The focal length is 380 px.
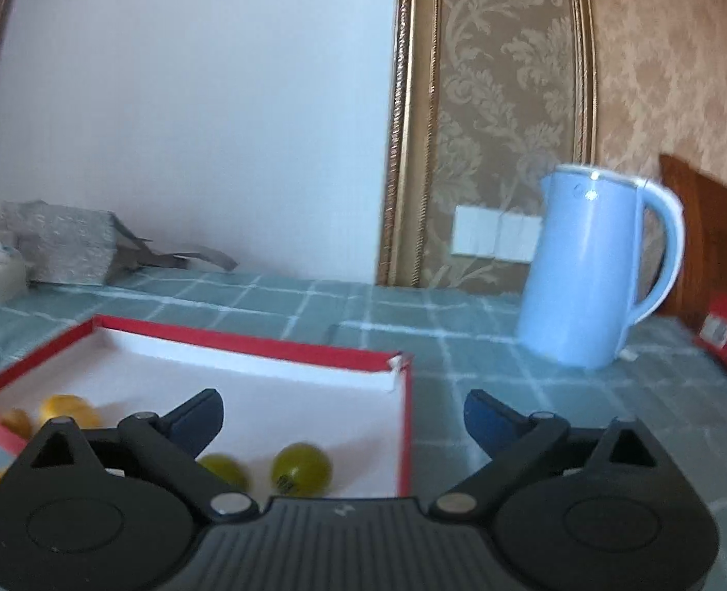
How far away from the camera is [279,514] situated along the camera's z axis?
0.172 feet

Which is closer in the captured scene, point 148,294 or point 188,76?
point 148,294

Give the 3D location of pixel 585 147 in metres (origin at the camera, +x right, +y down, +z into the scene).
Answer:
(0.437, -0.287, 0.623)

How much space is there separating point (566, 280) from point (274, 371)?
13.25 inches

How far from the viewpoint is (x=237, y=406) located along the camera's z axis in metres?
0.278

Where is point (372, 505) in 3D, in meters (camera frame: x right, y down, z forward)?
(0.002, 0.034, 0.056)

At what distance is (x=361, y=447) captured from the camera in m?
0.250

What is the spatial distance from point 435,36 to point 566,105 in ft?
0.926

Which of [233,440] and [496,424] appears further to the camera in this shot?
[233,440]

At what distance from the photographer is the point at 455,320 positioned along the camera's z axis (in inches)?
20.14

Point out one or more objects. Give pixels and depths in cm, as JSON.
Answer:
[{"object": "red tray", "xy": [404, 427], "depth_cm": 23.1}]

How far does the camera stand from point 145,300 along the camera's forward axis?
467 millimetres

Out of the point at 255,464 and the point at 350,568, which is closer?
the point at 350,568

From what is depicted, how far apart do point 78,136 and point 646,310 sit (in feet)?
3.865

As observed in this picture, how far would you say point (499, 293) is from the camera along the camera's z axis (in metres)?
0.710

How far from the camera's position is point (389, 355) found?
317 millimetres

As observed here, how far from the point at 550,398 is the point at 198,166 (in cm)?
76.5

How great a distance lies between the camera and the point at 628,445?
0.070 meters
